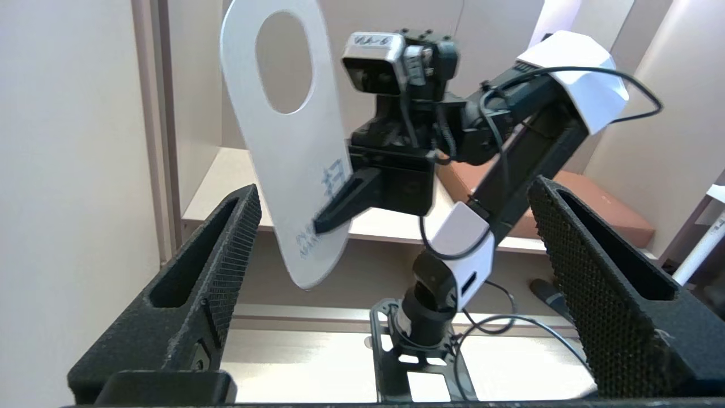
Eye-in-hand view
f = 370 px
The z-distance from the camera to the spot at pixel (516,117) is 0.41 metres.
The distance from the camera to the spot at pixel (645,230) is 1.26 metres.
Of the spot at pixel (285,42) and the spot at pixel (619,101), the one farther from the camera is the spot at pixel (285,42).
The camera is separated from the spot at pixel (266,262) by 1.40 metres.
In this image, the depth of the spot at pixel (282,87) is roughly 1.33 metres.
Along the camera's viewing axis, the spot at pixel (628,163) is 1.36 metres out.
